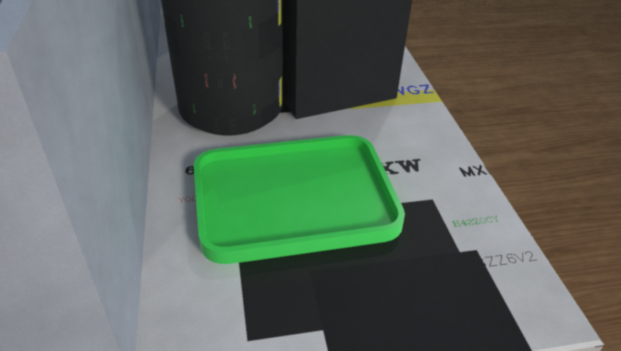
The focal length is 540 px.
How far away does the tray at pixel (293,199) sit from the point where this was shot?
Approximately 34 centimetres.
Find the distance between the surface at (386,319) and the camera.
I'd say 28 centimetres.
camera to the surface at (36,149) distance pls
About 16 centimetres.
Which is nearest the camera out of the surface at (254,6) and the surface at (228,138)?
The surface at (254,6) is in front.
